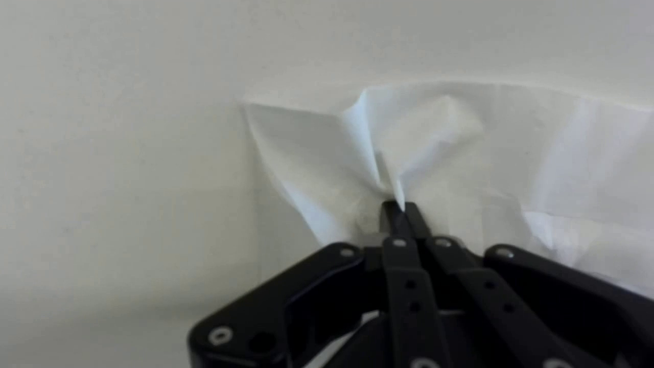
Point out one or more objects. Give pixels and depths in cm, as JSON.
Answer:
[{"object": "towel", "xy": [449, 169], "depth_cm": 16.6}]

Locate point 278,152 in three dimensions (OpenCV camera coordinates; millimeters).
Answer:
(-21, -14, 156)

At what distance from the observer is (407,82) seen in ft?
0.510

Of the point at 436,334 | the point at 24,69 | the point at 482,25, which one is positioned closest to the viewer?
the point at 436,334

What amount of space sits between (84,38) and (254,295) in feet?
0.363

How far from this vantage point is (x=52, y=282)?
0.510 feet

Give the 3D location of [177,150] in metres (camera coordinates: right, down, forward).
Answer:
(-0.060, -0.014, 0.149)

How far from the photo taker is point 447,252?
12.2 centimetres

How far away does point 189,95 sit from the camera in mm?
144

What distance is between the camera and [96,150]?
144 millimetres

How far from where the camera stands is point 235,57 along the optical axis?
0.143m

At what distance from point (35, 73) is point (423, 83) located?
0.146 m

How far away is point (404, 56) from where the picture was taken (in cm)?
15.2

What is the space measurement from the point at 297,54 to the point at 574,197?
0.139 meters

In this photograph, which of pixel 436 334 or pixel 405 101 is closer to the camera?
pixel 436 334

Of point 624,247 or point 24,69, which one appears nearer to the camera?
point 24,69

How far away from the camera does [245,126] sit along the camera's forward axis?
150mm

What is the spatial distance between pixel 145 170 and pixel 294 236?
0.217ft
